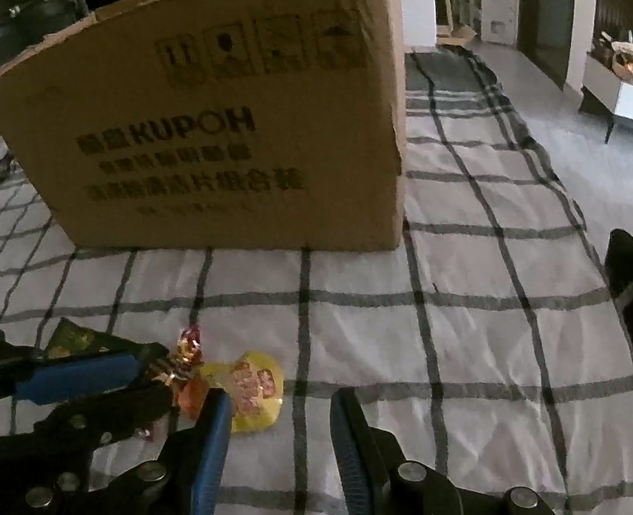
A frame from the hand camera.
> The surface at (431,31) and the surface at (188,152): which of them is farther from the lens?
the surface at (431,31)
> The surface at (344,174) and the surface at (35,27): which of them is farther from the lens?
the surface at (35,27)
> The surface at (582,345) and the surface at (570,276): which of them is farther from the lens?
the surface at (570,276)
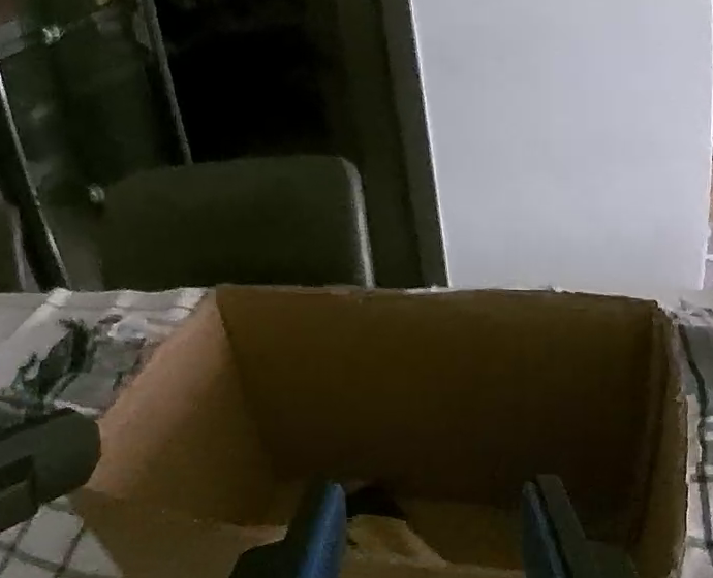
> The surface at (459,110) and the surface at (528,411): which of them is farther from the lens?
the surface at (459,110)
> The surface at (347,90) and the surface at (440,427): which of them is farther from the lens?
the surface at (347,90)
> The surface at (90,255) and the surface at (54,444): which of them is farther from the lens?
the surface at (90,255)
